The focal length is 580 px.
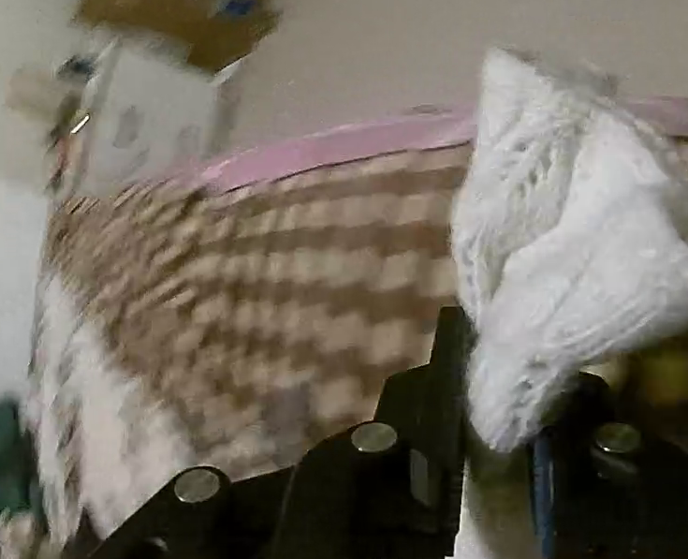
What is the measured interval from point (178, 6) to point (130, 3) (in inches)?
5.58

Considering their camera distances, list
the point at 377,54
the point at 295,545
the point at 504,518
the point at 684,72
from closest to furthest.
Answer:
the point at 295,545
the point at 504,518
the point at 684,72
the point at 377,54

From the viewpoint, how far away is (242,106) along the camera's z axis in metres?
1.571

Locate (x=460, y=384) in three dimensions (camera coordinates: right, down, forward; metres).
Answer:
(0.019, 0.018, 0.095)

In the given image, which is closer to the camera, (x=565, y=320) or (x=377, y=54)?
(x=565, y=320)

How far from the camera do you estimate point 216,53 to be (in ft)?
5.424

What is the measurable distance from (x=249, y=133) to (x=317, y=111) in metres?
0.354

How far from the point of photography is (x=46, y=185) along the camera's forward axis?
1.627m

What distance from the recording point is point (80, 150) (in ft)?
4.520

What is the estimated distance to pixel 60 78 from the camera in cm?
159.7

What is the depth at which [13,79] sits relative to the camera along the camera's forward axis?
152.5 centimetres

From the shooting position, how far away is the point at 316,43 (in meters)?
1.279

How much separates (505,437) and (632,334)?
0.027 metres

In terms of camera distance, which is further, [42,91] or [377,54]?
[42,91]

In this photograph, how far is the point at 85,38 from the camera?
1675 mm

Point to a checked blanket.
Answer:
(273, 290)

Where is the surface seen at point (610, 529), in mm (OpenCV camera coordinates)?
(33, 35, 67)

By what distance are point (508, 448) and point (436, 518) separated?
0.071 ft
